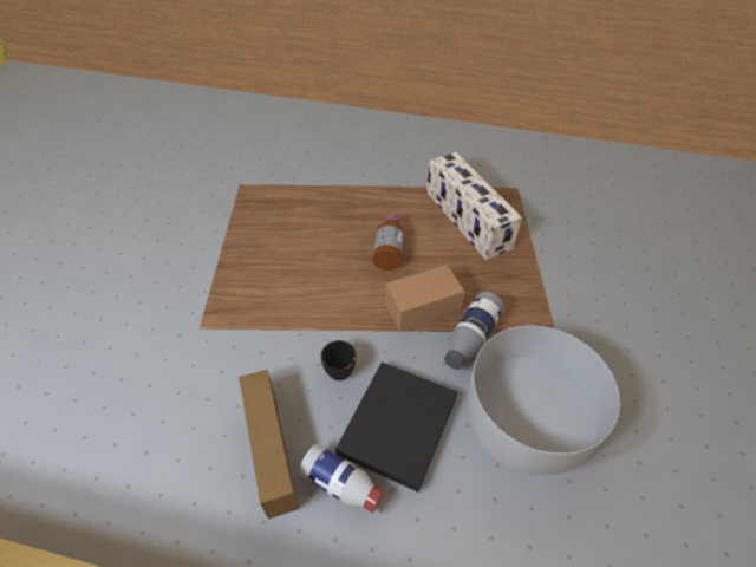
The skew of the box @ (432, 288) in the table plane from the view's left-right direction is 22 deg.
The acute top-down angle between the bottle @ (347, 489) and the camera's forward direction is 60 deg.
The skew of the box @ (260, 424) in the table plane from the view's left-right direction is 72 deg.
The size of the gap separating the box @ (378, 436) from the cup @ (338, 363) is 3.1 centimetres.
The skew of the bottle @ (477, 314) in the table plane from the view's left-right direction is 58 deg.
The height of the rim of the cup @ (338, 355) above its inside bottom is 4.3 centimetres.
